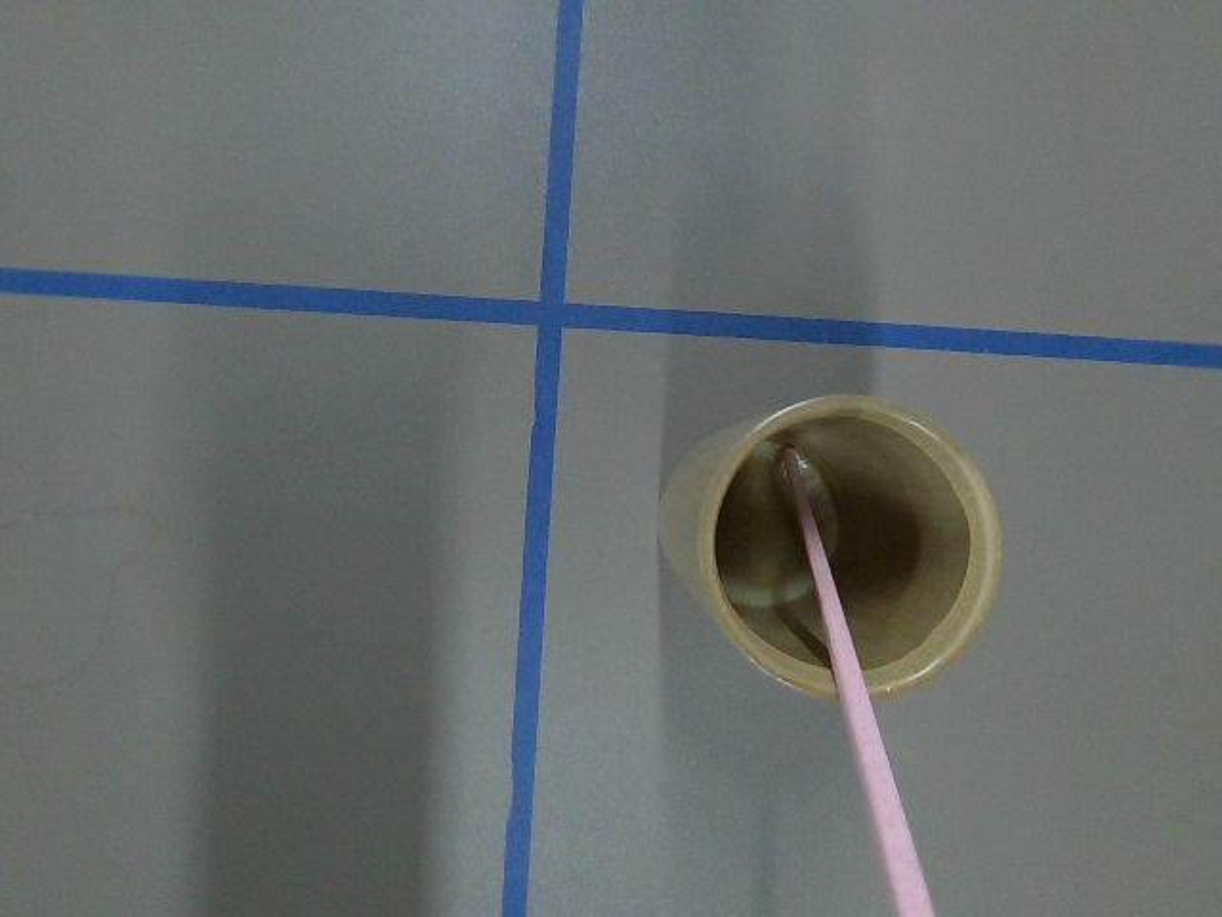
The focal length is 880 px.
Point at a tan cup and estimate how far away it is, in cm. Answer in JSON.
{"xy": [902, 497], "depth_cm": 28.3}
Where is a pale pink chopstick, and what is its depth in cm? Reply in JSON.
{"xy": [892, 835], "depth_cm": 17.7}
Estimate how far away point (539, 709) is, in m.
0.359
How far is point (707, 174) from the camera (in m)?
0.363
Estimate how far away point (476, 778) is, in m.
0.357
